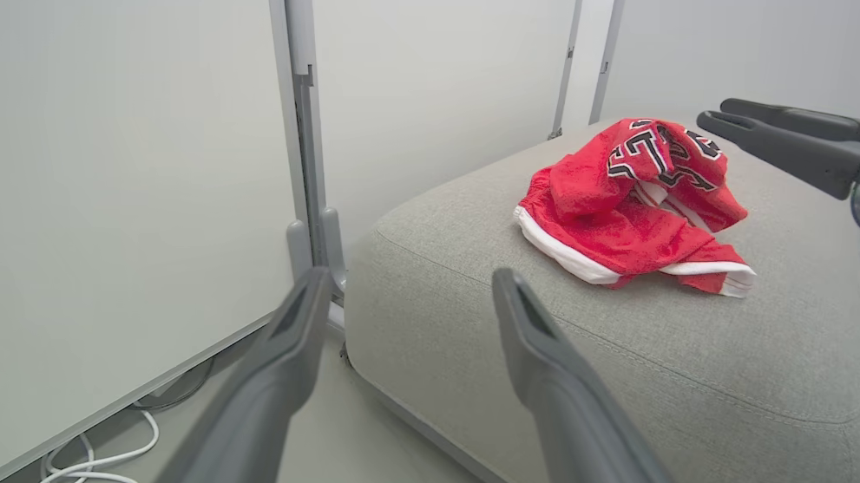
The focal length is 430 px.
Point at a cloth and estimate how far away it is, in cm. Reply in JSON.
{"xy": [624, 207], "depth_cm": 43.1}
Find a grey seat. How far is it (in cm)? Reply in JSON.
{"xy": [740, 376], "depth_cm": 32.5}
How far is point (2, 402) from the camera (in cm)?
50.1
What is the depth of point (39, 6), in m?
0.417
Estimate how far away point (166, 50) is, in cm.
52.6
